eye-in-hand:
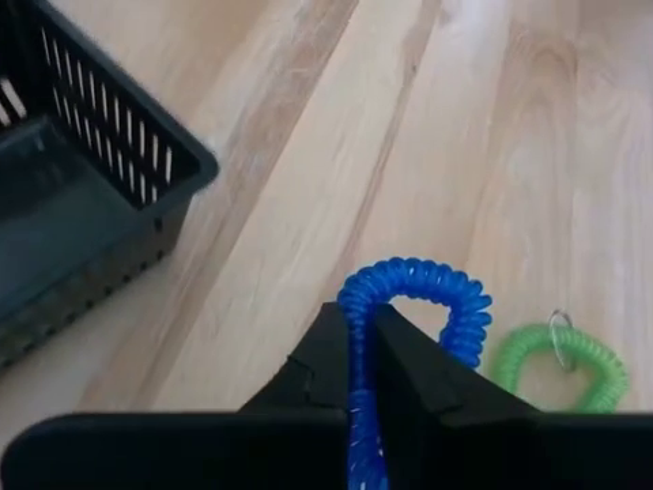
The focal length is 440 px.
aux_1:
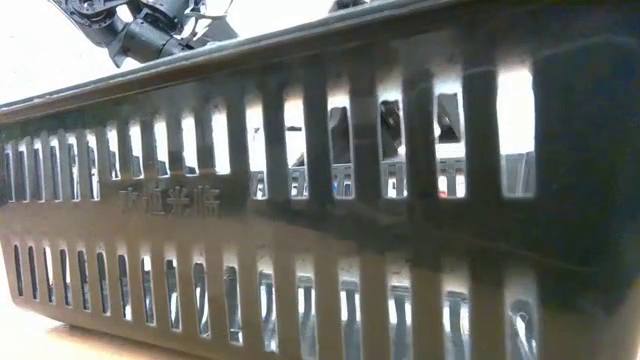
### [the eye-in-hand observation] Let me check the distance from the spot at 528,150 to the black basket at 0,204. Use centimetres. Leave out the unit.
23.6

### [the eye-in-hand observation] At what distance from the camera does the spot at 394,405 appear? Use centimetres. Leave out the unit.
7.5

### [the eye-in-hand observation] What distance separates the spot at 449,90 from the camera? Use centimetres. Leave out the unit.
23.7

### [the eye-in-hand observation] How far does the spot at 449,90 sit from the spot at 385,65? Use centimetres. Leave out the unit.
3.7

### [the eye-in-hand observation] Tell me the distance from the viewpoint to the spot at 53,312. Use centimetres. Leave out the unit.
12.2

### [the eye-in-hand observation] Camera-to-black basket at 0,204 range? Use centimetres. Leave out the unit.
15.7

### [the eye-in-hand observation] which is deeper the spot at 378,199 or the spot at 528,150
spot at 528,150

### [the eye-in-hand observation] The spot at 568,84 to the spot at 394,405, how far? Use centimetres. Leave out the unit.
25.5

